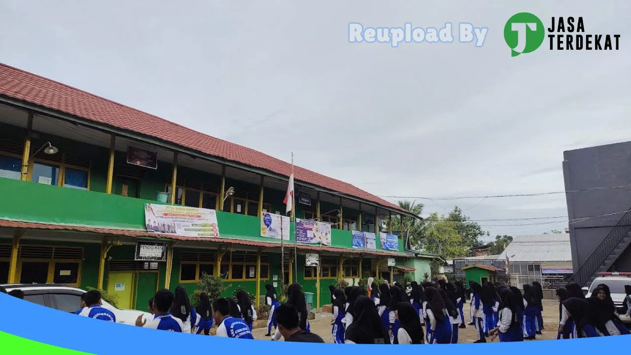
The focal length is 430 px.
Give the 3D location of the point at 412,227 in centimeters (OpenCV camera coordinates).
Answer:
(823, 421, 3609)

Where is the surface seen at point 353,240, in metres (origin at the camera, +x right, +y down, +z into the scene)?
(1.66, 2.78, 18.69)

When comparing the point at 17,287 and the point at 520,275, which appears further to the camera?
the point at 520,275

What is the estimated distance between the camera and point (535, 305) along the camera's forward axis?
10344 millimetres

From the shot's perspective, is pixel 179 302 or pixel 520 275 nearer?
pixel 179 302

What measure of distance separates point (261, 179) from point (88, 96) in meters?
5.75

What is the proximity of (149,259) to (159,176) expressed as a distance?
10.3ft

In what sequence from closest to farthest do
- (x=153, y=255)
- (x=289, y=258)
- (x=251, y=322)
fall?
(x=251, y=322) → (x=153, y=255) → (x=289, y=258)

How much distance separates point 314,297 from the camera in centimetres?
1839

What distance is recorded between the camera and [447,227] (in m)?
34.9

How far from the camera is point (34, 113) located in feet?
28.0

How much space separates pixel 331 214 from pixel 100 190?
12.0 metres

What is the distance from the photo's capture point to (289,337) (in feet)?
10.6

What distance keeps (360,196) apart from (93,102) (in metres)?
13.1

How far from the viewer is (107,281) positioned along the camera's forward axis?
1084 centimetres

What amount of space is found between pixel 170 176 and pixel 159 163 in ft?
1.84

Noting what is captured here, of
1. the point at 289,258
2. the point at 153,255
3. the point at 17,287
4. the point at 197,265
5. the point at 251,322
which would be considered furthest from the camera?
the point at 289,258

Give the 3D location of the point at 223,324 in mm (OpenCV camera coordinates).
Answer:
(-828, 1314, 3809)

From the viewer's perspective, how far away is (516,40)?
18.7ft

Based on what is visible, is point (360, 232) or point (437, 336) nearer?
point (437, 336)

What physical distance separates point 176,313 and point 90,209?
4.18 metres

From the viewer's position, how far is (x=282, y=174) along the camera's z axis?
48.7 feet

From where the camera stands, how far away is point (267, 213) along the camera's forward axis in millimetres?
14234
